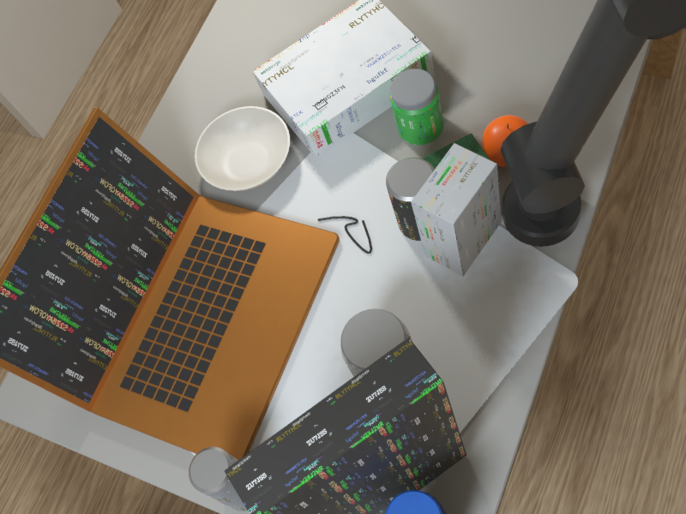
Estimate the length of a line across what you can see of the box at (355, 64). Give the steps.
Actual size ≈ 23.1 cm
Edge pixels: (281, 116), (408, 29)
Apparent size = √((408 - 281)² + (116 - 29)²) = 154 px
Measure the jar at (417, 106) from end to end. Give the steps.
Actual size ≈ 11.3 cm
Edge pixels: (408, 70), (426, 143)
Apparent size = √((426 - 408)² + (143 - 70)²) = 75 px
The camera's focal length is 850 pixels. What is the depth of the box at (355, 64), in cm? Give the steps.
Depth = focal length · actual size / apparent size = 850 · 23.1 / 154 = 127.5 cm
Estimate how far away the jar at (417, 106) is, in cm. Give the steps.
Depth = focal length · actual size / apparent size = 850 · 11.3 / 75 = 128.1 cm
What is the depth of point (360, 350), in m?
0.998
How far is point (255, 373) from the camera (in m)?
1.139
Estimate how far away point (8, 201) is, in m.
2.313
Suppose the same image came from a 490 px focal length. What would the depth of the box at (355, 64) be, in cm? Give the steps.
Depth = focal length · actual size / apparent size = 490 · 23.1 / 154 = 73.5 cm
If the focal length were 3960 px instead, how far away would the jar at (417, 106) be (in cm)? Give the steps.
Depth = focal length · actual size / apparent size = 3960 · 11.3 / 75 = 596.6 cm
